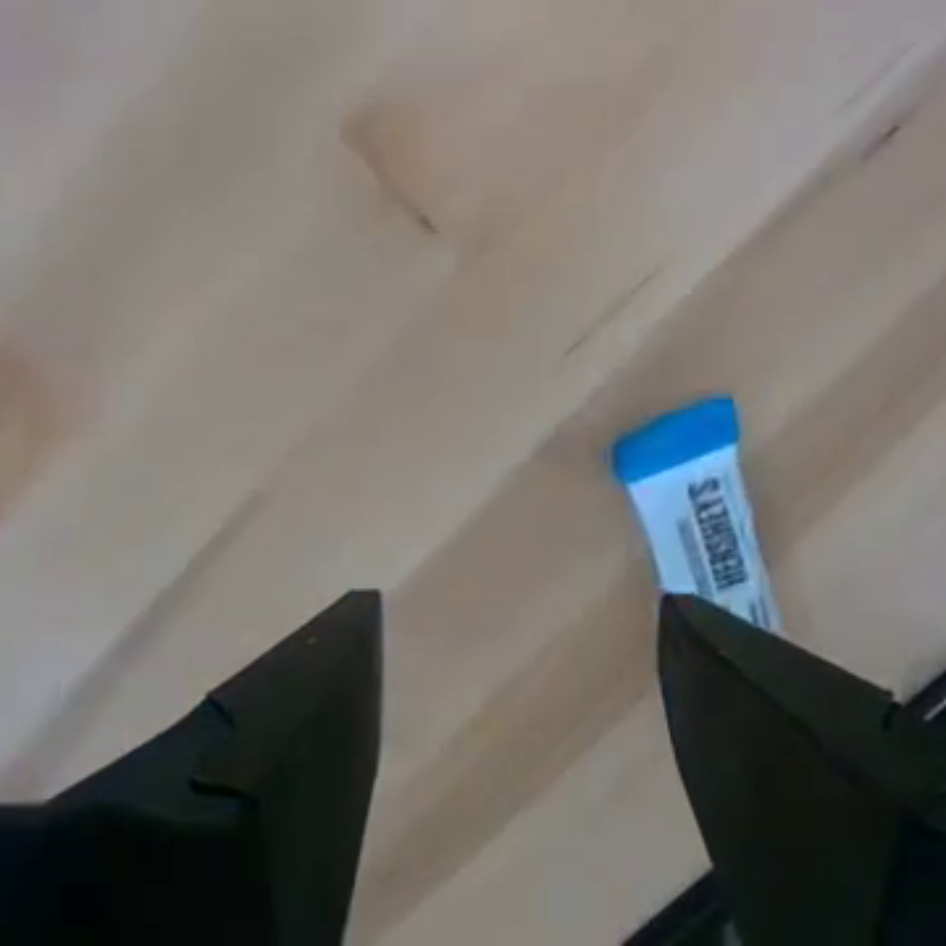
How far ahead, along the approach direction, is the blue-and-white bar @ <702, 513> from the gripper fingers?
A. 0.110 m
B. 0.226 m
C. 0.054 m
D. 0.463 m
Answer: A
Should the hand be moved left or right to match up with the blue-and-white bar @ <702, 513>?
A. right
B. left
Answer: A
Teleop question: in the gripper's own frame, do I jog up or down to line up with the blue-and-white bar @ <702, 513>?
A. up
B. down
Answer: B
